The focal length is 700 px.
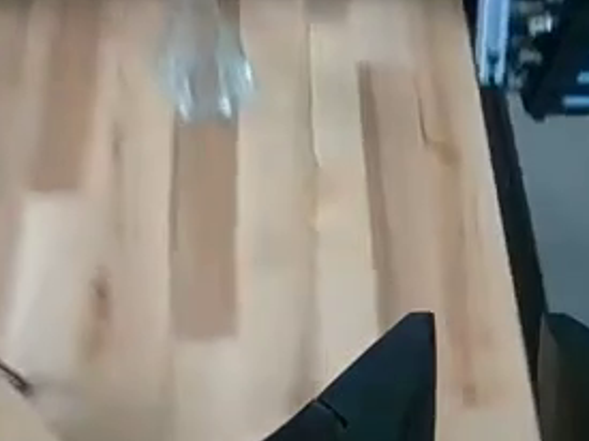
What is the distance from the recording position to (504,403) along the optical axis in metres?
0.423

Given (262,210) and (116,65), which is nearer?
(262,210)

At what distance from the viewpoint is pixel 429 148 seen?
50.9cm

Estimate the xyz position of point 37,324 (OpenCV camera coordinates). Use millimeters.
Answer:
(-149, 62, 448)

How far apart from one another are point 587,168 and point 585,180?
37 mm

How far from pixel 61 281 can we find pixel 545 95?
0.505 metres

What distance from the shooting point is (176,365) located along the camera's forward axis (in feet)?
1.431

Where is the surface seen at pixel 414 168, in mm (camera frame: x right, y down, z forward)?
(88, -38, 500)

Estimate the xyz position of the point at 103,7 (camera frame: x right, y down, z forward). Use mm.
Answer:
(-139, -160, 560)

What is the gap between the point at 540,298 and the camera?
1.490ft

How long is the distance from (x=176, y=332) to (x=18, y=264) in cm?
10.7

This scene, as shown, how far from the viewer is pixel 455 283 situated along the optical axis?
1.507ft

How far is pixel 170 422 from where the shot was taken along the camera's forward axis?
0.421m

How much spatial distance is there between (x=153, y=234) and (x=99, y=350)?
0.262 ft

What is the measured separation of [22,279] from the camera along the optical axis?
0.461 metres

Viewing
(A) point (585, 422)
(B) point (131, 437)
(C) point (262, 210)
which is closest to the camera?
(A) point (585, 422)

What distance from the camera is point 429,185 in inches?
19.45

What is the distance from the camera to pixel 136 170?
49.6 centimetres

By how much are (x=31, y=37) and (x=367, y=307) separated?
1.030 ft

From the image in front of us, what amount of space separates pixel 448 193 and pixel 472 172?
27 millimetres

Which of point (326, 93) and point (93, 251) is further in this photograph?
point (326, 93)

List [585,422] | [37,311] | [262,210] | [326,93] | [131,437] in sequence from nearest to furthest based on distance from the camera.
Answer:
[585,422]
[131,437]
[37,311]
[262,210]
[326,93]

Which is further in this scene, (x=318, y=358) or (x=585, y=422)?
(x=318, y=358)
